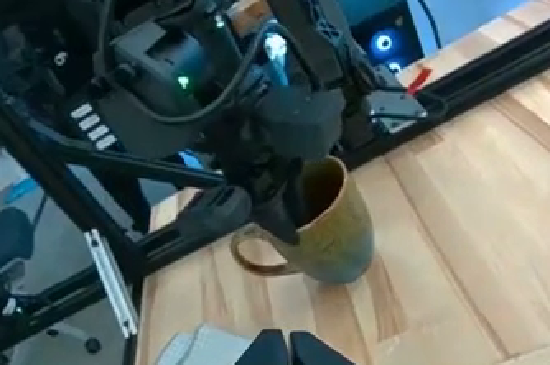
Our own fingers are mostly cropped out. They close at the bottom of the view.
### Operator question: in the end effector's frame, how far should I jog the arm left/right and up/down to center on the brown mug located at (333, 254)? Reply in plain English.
The sideways and vertical offset from the gripper's axis to the brown mug located at (333, 254) is 72mm to the right and 121mm down.

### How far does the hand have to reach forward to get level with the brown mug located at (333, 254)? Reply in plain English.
Measured along the approach axis, the fingertips are short of the brown mug by 399mm.

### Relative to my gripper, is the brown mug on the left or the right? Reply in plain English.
The brown mug lies to the gripper's right.

